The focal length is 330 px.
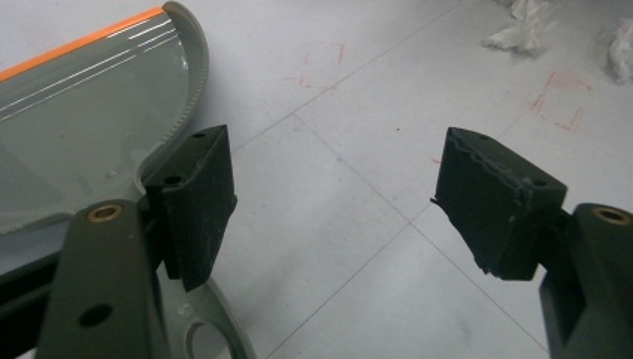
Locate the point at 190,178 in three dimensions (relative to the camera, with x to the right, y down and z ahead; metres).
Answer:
(-0.030, 0.000, 0.076)

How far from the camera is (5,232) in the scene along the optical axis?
0.127 m

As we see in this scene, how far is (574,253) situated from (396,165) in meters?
0.117

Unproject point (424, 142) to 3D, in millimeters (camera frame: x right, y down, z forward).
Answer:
(62, -21, 186)

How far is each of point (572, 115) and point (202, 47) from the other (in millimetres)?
229

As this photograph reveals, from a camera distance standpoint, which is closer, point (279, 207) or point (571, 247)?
point (571, 247)

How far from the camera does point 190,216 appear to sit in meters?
0.076

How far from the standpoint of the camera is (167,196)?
0.072 m

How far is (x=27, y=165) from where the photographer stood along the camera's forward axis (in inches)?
6.92

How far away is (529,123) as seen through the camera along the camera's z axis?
0.633ft

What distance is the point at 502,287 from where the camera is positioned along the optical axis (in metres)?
0.147

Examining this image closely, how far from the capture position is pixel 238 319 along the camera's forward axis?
5.54 inches

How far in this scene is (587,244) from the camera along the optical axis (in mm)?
62

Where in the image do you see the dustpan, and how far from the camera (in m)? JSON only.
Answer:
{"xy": [82, 118], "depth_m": 0.191}

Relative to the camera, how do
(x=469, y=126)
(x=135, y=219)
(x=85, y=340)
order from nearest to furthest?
(x=85, y=340), (x=135, y=219), (x=469, y=126)

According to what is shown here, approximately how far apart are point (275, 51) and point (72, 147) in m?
0.136

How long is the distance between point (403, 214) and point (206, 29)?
189 mm

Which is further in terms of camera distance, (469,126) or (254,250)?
(469,126)
